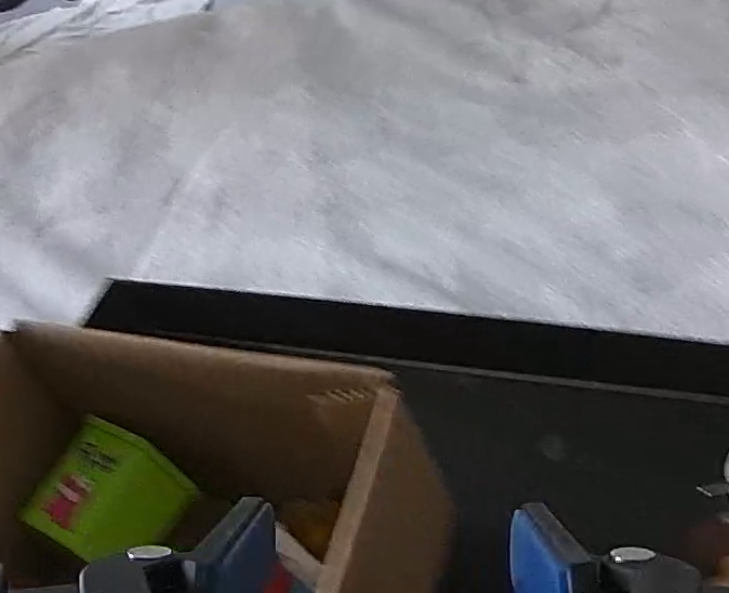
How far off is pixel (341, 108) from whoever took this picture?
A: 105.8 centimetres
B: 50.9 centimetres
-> B
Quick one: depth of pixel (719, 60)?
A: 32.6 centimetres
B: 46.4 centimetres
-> B
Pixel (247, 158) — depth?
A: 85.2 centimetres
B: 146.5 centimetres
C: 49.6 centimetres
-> C
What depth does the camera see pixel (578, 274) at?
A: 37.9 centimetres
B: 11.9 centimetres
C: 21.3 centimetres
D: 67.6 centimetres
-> A
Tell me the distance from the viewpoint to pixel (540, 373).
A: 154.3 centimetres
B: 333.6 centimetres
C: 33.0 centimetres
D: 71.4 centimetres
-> C
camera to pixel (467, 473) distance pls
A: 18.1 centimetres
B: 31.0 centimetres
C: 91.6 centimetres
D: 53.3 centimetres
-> B
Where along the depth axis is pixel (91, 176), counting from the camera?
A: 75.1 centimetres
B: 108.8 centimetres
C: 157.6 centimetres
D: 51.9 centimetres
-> D
